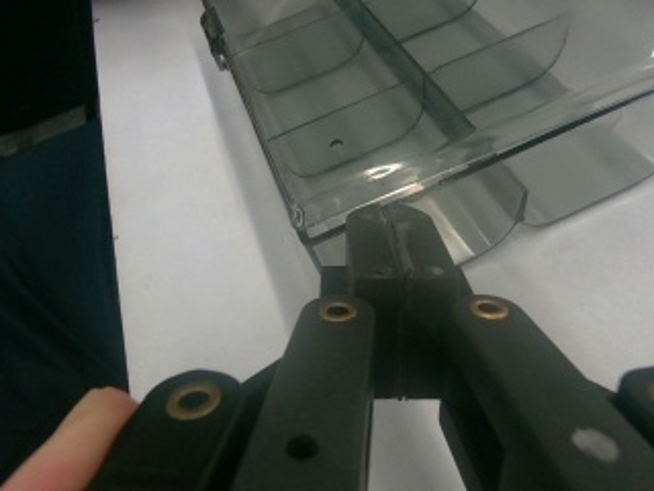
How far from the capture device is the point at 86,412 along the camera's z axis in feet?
0.21

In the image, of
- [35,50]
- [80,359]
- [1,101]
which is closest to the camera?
[80,359]

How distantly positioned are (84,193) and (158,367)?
20.9cm

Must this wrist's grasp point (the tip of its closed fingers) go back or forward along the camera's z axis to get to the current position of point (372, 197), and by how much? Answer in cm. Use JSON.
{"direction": "back", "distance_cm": 1.8}

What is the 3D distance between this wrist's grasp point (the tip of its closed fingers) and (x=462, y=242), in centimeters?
3.8

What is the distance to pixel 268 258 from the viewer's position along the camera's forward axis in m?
0.16

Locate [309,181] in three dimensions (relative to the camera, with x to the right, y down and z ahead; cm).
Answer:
(-0.6, -2.4, 16.9)

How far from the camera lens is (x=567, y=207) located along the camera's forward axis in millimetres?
137

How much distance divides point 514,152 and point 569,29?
91 millimetres

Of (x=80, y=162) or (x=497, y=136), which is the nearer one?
(x=497, y=136)

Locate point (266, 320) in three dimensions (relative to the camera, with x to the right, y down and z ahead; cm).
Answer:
(-2.0, 2.5, 14.7)

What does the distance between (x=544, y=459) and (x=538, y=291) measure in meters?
0.09

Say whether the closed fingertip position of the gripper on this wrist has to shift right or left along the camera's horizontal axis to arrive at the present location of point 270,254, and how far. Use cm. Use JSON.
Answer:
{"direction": "left", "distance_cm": 3.5}

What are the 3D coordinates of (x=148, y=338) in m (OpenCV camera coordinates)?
(-0.061, 0.032, 0.155)

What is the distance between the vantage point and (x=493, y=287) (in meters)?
0.13

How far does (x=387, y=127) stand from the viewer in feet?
0.57

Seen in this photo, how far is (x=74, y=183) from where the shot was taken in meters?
0.32

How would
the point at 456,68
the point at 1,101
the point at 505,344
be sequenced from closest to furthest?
the point at 505,344 → the point at 456,68 → the point at 1,101

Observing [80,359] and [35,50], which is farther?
[35,50]

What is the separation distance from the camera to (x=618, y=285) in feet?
0.41

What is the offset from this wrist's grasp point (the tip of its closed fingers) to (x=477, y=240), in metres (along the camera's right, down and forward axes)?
(0.032, -0.010, 0.025)

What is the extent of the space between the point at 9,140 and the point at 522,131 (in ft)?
5.17

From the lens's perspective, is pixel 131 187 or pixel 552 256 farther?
pixel 131 187

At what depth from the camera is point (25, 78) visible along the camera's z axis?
1.17 meters

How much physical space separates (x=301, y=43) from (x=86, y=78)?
125.3cm

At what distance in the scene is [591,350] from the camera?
11.7 centimetres

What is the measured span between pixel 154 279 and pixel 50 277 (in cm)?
16.0
